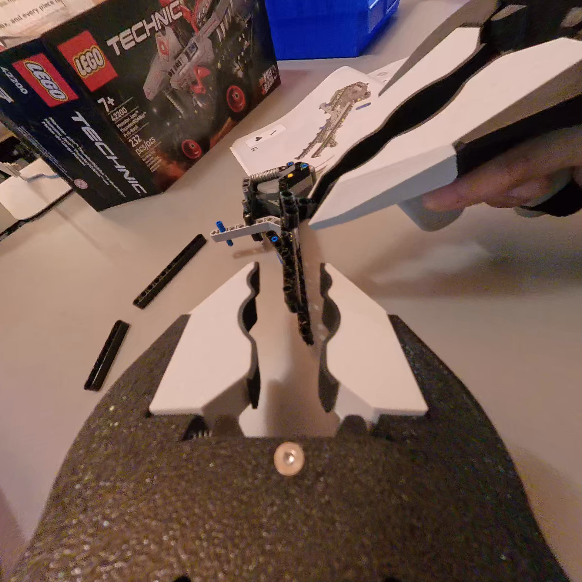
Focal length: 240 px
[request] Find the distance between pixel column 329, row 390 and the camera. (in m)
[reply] 0.074
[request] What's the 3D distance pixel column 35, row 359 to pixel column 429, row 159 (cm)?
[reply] 31.8
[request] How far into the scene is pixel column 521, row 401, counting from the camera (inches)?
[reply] 5.1
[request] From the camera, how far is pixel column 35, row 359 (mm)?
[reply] 212
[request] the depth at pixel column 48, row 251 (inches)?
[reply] 11.4
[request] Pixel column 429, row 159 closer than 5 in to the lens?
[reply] Yes
